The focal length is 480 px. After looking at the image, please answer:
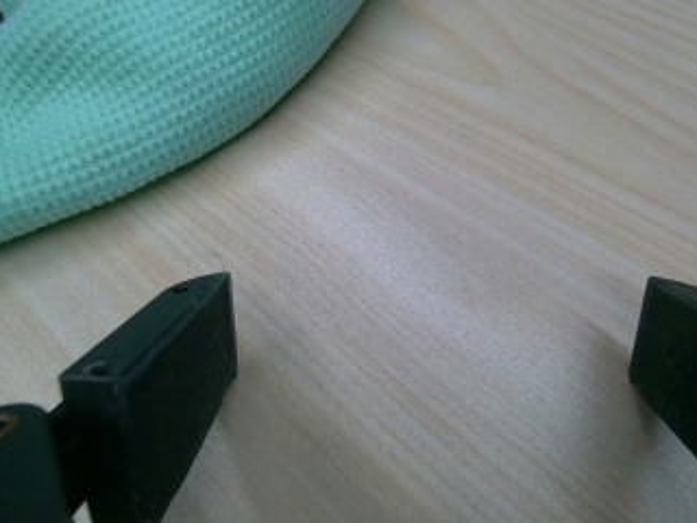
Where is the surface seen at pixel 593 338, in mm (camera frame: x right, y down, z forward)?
(54, 17, 100)

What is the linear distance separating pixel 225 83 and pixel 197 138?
1.6 centimetres

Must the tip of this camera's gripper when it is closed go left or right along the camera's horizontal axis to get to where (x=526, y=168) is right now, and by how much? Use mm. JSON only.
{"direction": "right", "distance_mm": 29}

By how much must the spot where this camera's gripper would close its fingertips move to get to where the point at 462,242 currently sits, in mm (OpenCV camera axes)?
(10, -11, 2)

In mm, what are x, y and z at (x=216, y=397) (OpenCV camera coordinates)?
(-22, 23, 81)

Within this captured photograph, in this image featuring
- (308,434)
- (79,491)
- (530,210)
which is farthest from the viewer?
(530,210)

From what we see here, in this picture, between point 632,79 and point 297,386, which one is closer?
point 297,386

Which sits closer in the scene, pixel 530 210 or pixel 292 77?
pixel 530 210

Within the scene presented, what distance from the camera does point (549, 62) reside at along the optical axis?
142 millimetres

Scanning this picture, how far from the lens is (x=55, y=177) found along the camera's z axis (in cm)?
11.7

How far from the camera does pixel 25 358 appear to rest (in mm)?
109

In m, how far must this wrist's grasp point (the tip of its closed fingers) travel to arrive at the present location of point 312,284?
0.026

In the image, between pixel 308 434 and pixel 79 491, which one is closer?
pixel 79 491

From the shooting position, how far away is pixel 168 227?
12.3 centimetres

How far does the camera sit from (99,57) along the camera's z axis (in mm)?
118

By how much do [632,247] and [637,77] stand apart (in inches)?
2.43

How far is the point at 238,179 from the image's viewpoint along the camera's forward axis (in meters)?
0.128

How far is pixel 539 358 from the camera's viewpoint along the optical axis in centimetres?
9.9

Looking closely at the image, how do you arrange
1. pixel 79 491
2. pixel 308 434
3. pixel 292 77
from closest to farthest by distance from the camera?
pixel 79 491 < pixel 308 434 < pixel 292 77

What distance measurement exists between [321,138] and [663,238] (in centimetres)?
9.2

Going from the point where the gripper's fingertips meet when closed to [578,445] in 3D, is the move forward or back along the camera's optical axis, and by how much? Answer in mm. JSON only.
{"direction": "back", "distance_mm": 21}

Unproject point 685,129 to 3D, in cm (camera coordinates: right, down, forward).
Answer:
(9.5, -3.7, 12.5)

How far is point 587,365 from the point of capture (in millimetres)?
97

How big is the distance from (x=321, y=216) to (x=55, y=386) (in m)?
0.069

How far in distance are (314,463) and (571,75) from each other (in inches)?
5.10

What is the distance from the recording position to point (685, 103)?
130 millimetres
